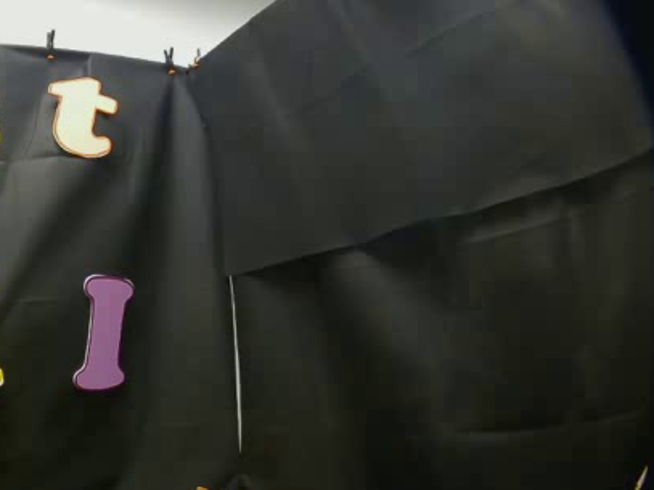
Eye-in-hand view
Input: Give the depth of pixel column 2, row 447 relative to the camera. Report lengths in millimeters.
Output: That's 807 mm.
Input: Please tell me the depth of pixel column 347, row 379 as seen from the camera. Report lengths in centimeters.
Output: 112.4 cm.
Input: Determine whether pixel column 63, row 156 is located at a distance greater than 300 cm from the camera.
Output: nope
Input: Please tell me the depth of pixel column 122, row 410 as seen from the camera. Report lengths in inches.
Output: 41.8 in from the camera.
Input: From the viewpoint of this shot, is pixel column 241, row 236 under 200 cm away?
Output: yep
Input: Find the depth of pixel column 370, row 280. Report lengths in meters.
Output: Its depth is about 1.111 m.
